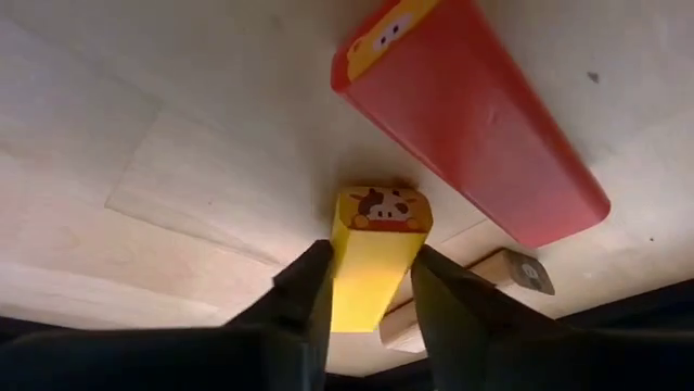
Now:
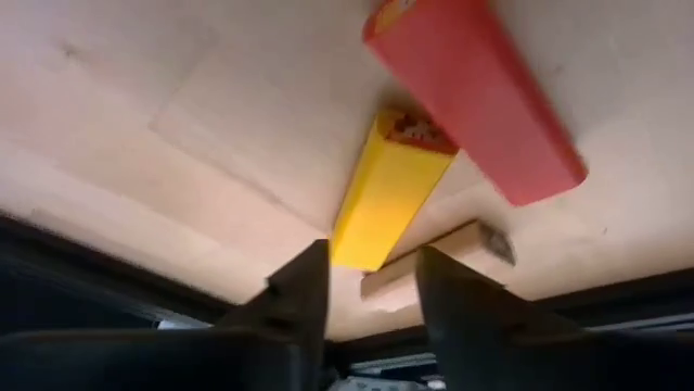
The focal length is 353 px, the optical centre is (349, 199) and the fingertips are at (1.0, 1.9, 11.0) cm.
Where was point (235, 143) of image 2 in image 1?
[208, 209]
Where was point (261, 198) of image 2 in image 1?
[249, 257]
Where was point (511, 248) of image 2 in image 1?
[545, 273]
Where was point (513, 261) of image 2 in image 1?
[552, 290]
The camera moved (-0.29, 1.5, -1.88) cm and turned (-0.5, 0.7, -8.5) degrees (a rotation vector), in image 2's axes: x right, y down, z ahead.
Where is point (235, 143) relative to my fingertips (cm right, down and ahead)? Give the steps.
Match in image 1: (208, 209)
Lens distortion: small
With the camera's turn undone = (208, 209) rotated by (0.5, -0.7, 8.5) degrees = (203, 185)
Parallax in y = 185 - 143 = 42 px
Pixels from centre = 185 - 199 = -14 px
Depth = (focal length * move down - pixels from centre * move ahead) / parallax = (353 * 1.5 - (-14) * (-1.88)) / 42 = (529.5 - 26.32) / 42 = 503.18 / 42 = 12.0 cm
Right of the camera = (x - centre x) * depth / focal length = (235 - 349) * 12.0 / 353 = -3.9 cm
Down from the camera = (y - centre y) * depth / focal length = (143 - 199) * 12.0 / 353 = -1.9 cm
From the fingertips = (right, down, depth) - fingertips = (-3.9, -1.9, 12.0) - (1.0, 1.9, 11.0) = (-4.9, -3.8, 1.0) cm
If I closed now, would that point be between the fingertips? no
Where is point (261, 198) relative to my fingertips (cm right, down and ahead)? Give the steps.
Match in image 1: (249, 257)
Lens distortion: small
With the camera's turn undone = (249, 257) rotated by (0.5, -0.7, 8.5) degrees = (237, 238)
Parallax in y = 238 - 198 = 40 px
Pixels from centre = 238 - 199 = 39 px
Depth = (focal length * move down - pixels from centre * move ahead) / parallax = (353 * 1.5 - 39 * (-1.88)) / 40 = (529.5 - (-73.32)) / 40 = 602.82 / 40 = 15.1 cm
Right of the camera = (x - centre x) * depth / focal length = (261 - 349) * 15.1 / 353 = -3.8 cm
Down from the camera = (y - centre y) * depth / focal length = (198 - 199) * 15.1 / 353 = 0.0 cm
From the fingertips = (right, down, depth) - fingertips = (-3.8, 0.0, 15.1) - (1.0, 1.9, 11.0) = (-4.8, -1.9, 4.1) cm
If I closed now, would that point be between the fingertips? no
